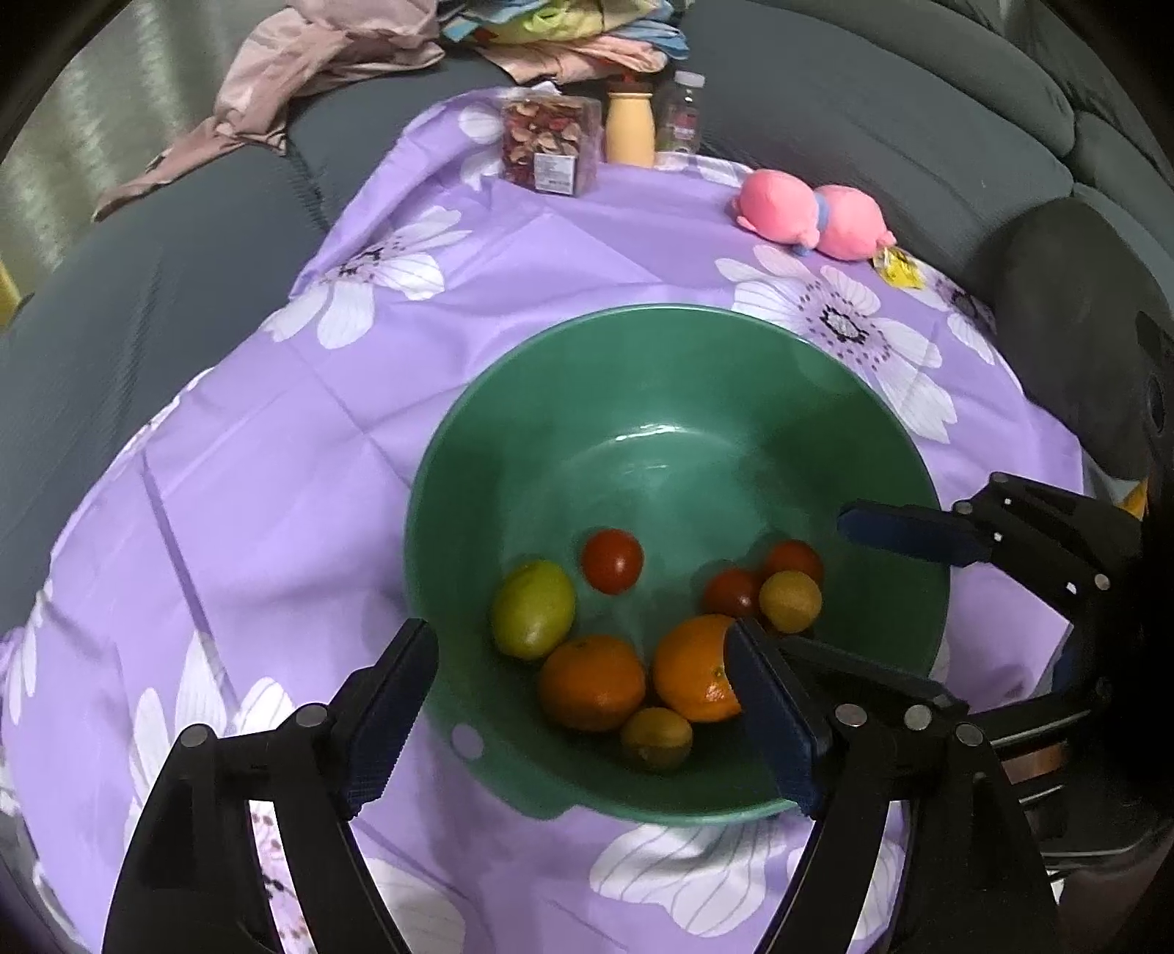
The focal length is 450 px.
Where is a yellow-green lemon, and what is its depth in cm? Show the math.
Location: (531, 609)
Edge pixels: (511, 656), (557, 564)
Span in pixels = sqrt((557 - 511)**2 + (656 - 564)**2) = 103 px
Real span ~ 4.4 cm
Depth = focal length * real span / span in pixels = 450 * 4.4 / 103 = 19.2 cm
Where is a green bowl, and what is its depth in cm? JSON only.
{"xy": [660, 366], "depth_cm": 20.9}
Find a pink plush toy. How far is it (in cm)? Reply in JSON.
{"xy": [815, 209], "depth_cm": 34.6}
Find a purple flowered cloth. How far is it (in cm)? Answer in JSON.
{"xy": [293, 478], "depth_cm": 23.7}
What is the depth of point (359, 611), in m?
0.175
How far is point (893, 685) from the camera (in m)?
0.084
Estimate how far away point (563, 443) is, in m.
0.218
